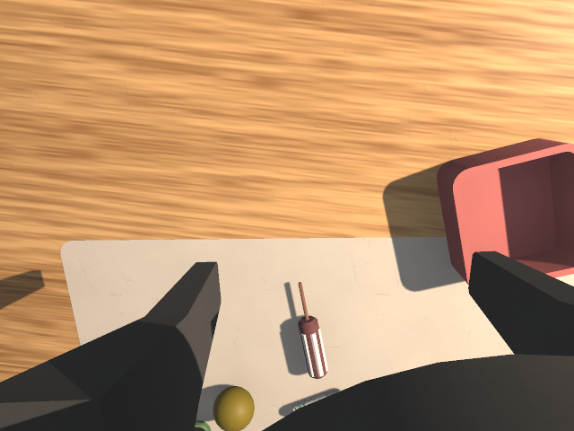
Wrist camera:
(1) What translation of the gripper, in its own frame, lands the fingertips on the ball, in cm?
Solution: Left 6.4 cm; down 22.4 cm; forward 17.7 cm
(2) Horizontal alignment with the tray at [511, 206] requires moving which way, left or right?
Solution: Right
(3) you're the gripper. is the screwdriver less than 40 cm from your fingertips? Yes or no?
Solution: Yes
